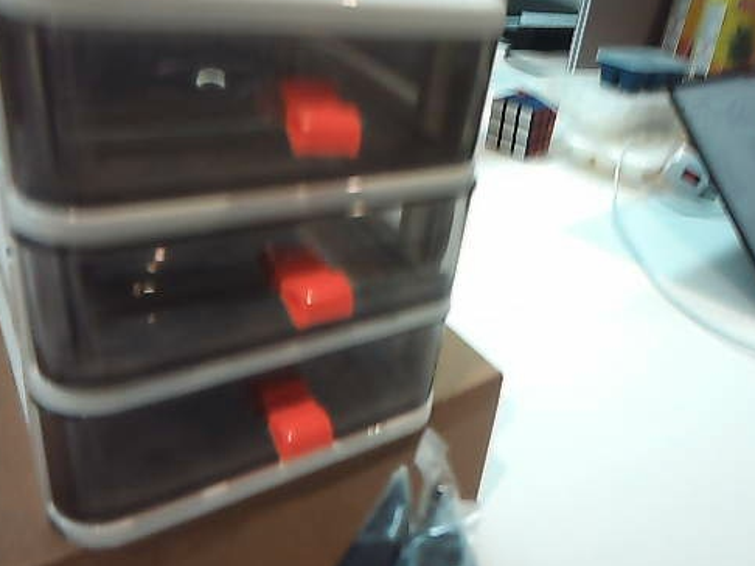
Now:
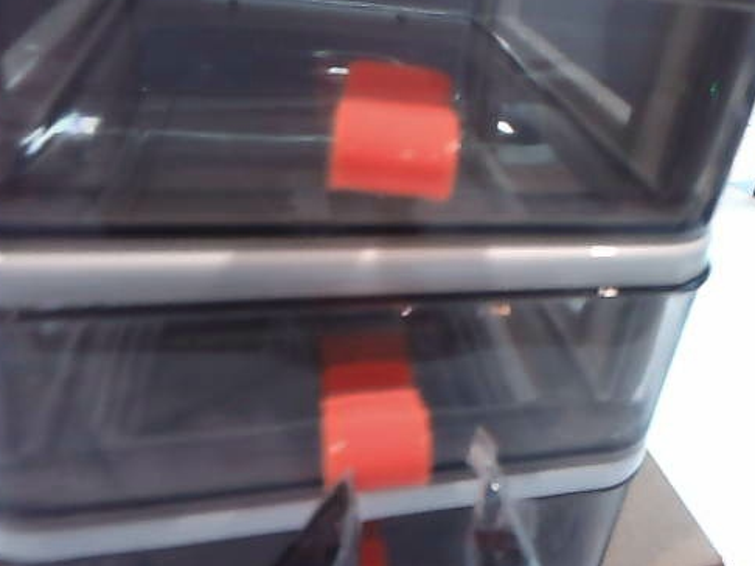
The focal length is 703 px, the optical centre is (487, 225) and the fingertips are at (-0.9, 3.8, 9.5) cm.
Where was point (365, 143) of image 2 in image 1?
[308, 128]
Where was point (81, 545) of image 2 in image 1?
[136, 397]
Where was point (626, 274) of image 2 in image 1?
[433, 190]
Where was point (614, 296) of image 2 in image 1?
[425, 205]
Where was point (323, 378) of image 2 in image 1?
[271, 272]
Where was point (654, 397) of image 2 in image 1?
[452, 266]
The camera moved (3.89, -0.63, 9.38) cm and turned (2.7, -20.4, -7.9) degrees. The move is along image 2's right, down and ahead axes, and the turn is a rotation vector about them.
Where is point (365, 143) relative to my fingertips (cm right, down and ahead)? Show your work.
Match in image 1: (308, 128)
Lens distortion: small
Corrected for the turn = (308, 128) rotated by (-2.7, 20.4, 7.9) degrees = (574, 158)
Shift in x = 574 - 365 = 209 px
Pixels from centre = 574 - 487 = 87 px
Depth = (focal length × move right - pixels from centre × move ahead) / shift = (703 × 3.89 - 87 × 9.38) / 209 = (2734.67 - 816.06) / 209 = 1918.61 / 209 = 9.2 cm
Right of the camera = (x - centre x) × depth / focal length = (365 - 487) × 9.2 / 703 = -1.6 cm
Down from the camera = (y - centre y) × depth / focal length = (143 - 225) × 9.2 / 703 = -1.1 cm
From the fingertips = (right, down, depth) - fingertips = (-1.6, -1.1, 9.2) - (-0.9, 3.8, 9.5) = (-0.7, -4.9, -0.3) cm
Between the fingers? no
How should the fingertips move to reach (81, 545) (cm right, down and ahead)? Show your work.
Match in image 1: (136, 397)
Lens distortion: small
Corrected for the turn = (136, 397) rotated by (-2.7, 20.4, 7.9) degrees = (389, 383)
Shift in x = 389 - 81 = 308 px
Pixels from centre = 389 - 487 = -98 px
Depth = (focal length × move right - pixels from centre × move ahead) / shift = (703 × 3.89 - (-98) × 9.38) / 308 = (2734.67 - (-919.24)) / 308 = 3653.91 / 308 = 11.9 cm
Right of the camera = (x - centre x) × depth / focal length = (81 - 487) × 11.9 / 703 = -6.9 cm
Down from the camera = (y - centre y) × depth / focal length = (545 - 225) × 11.9 / 703 = 5.4 cm
From the fingertips = (right, down, depth) - fingertips = (-6.9, 5.4, 11.9) - (-0.9, 3.8, 9.5) = (-6.0, 1.6, 2.4) cm
Between the fingers? no
